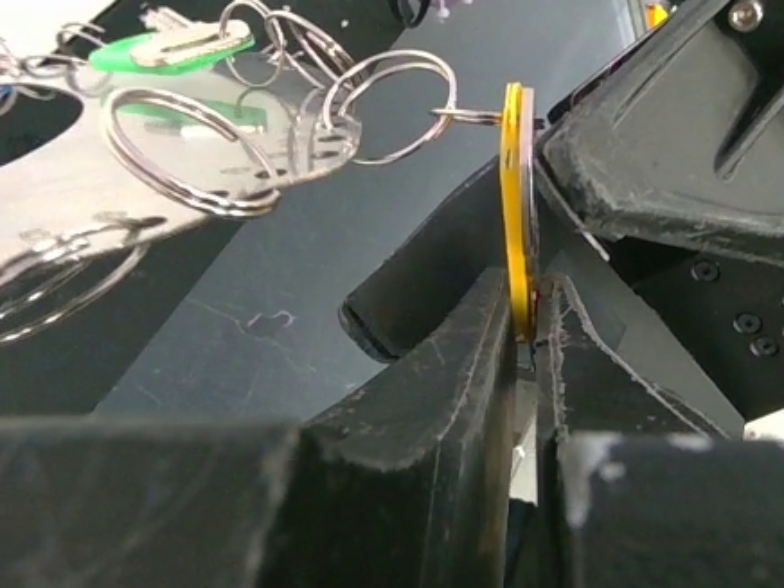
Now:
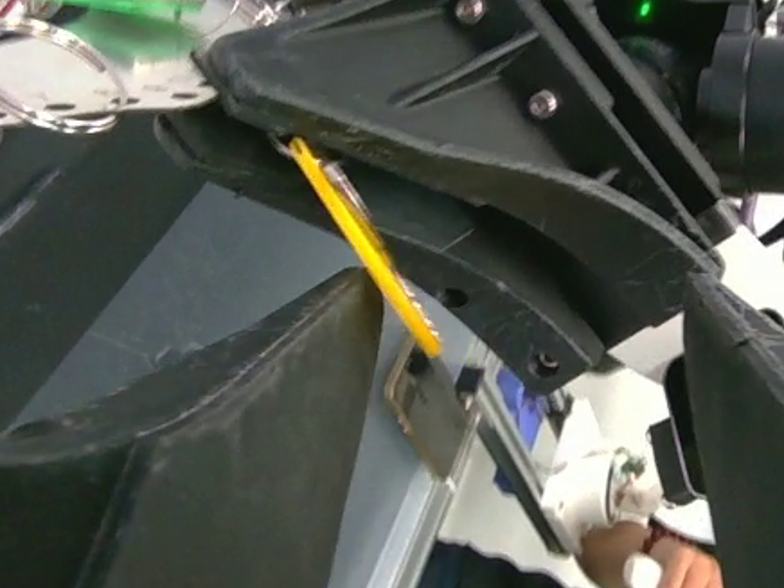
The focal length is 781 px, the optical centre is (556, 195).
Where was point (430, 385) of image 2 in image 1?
hidden
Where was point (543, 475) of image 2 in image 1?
hidden
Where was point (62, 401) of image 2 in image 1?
[160, 365]
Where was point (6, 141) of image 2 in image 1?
hidden
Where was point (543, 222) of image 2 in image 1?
moved
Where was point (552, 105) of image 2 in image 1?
moved
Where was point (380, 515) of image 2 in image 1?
hidden
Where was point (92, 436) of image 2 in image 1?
on the gripper
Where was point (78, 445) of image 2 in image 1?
on the gripper
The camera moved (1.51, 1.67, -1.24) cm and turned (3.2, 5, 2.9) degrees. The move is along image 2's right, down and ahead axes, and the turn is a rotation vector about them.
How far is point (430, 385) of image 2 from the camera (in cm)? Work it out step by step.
Match in image 1: hidden, so can't triangulate
Depth by eye: about 71.4 cm
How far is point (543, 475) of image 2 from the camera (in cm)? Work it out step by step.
Match in image 1: hidden, so can't triangulate
Depth by eye: about 92.1 cm
